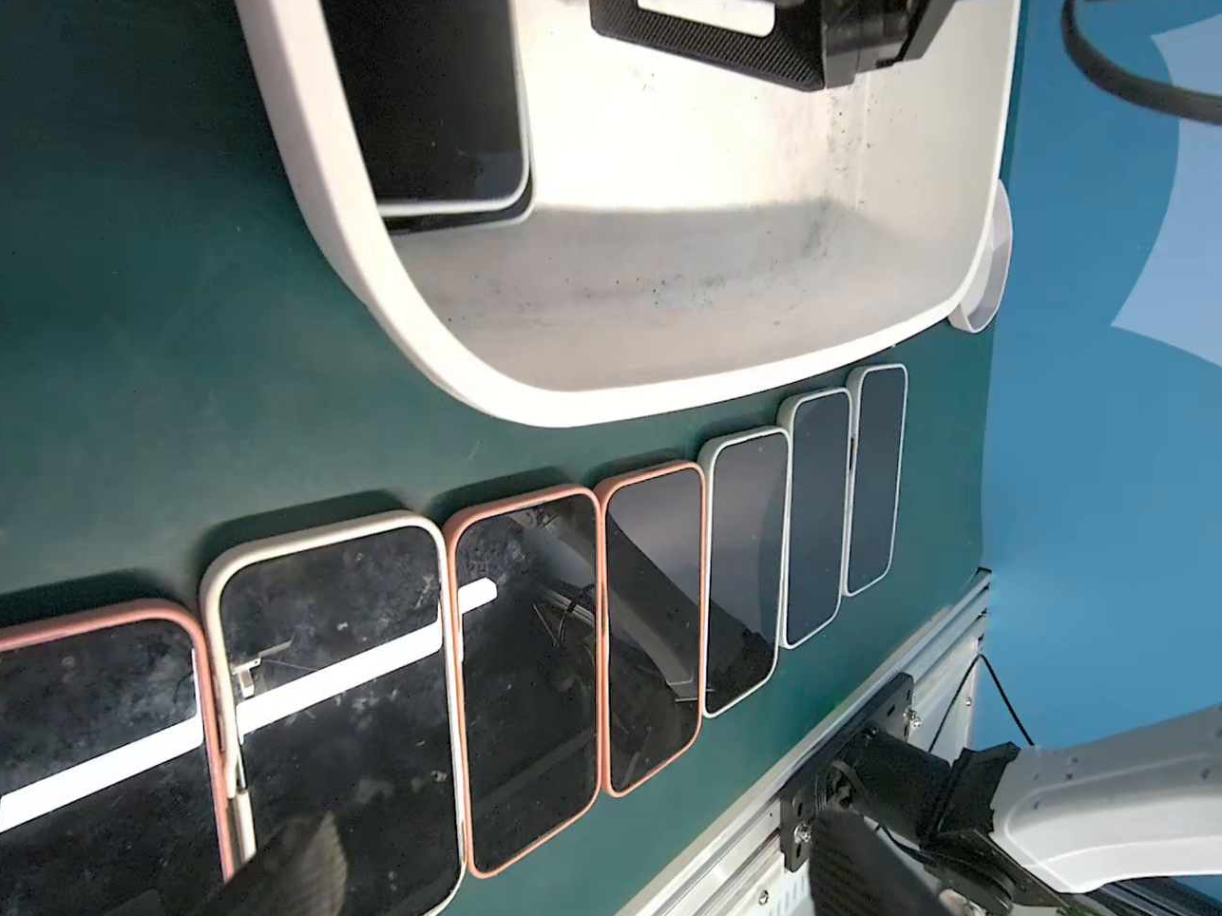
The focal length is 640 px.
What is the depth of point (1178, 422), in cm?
54.4
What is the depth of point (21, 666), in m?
0.156
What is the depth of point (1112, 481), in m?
0.587
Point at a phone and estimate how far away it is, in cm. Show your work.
Pixel: (745, 460)
Edges: (744, 431), (744, 696)
Size in pixels = 696 - 431 = 265 px
Actual size ~ 15.3 cm
Distance = focal length * actual size / size in pixels = 640 * 15.3 / 265 = 37.0 cm
